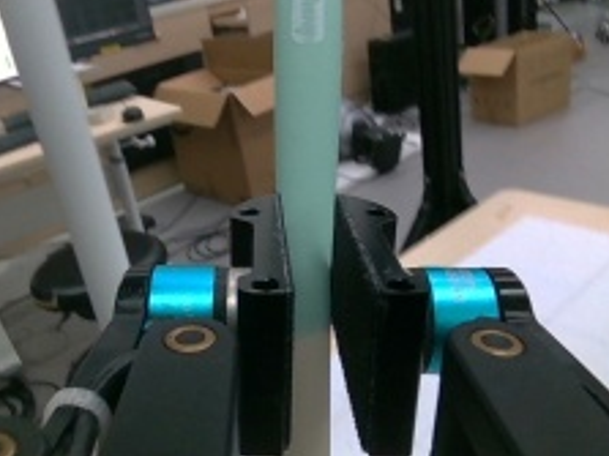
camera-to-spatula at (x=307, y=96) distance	10.6 centimeters
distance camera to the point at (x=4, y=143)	158.1 centimeters
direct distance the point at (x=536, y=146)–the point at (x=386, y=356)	301.3 centimeters
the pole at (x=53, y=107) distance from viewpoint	20.8 centimeters
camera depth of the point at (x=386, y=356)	7.8 centimeters
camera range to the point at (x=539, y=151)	279.5 centimeters
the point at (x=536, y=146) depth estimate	286.8 centimeters
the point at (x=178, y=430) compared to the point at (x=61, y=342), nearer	the point at (x=178, y=430)
